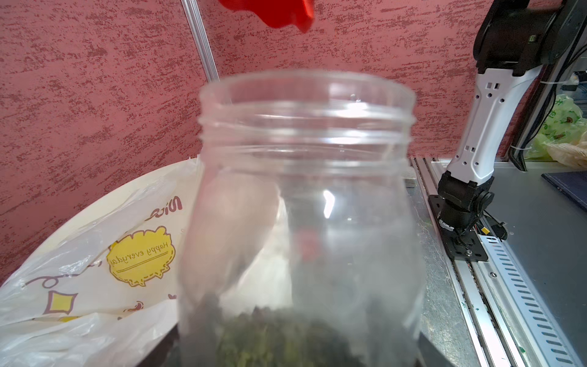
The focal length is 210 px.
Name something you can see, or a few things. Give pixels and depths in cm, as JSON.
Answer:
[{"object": "bag", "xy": [79, 286], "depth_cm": 19.7}]

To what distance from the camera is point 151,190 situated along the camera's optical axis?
30.0 centimetres

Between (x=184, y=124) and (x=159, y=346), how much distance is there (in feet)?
2.392

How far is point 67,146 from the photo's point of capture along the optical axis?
40.3 centimetres

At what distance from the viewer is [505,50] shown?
0.293 meters

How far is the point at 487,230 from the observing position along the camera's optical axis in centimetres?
49.6

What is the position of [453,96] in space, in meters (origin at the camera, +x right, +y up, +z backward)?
(0.509, 0.250, -0.645)

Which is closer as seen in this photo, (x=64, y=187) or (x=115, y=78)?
(x=64, y=187)

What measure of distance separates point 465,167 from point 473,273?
0.212 meters

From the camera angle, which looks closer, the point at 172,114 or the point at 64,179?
the point at 64,179

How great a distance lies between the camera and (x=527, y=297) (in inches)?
14.96

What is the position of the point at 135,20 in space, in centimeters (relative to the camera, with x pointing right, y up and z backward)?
(-39.3, 38.1, -51.9)

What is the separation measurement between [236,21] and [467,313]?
0.928m

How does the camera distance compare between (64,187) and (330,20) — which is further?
(330,20)

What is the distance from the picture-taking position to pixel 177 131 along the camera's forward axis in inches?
25.81

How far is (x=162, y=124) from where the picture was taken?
601mm

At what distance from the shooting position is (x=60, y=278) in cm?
19.2

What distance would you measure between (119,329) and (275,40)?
0.760 m
